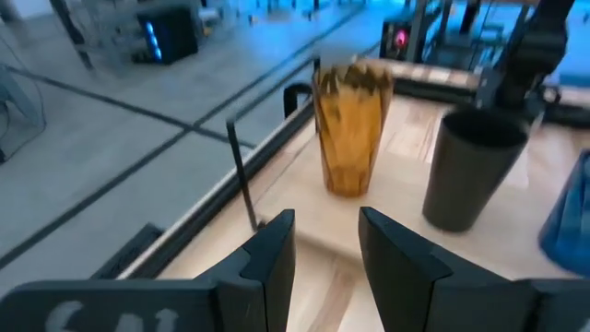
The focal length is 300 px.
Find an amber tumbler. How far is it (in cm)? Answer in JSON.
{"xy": [353, 88], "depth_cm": 35.7}
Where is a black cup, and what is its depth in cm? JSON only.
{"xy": [482, 138], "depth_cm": 31.1}
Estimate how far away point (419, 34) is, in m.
2.007
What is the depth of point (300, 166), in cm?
45.4
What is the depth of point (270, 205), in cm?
39.7
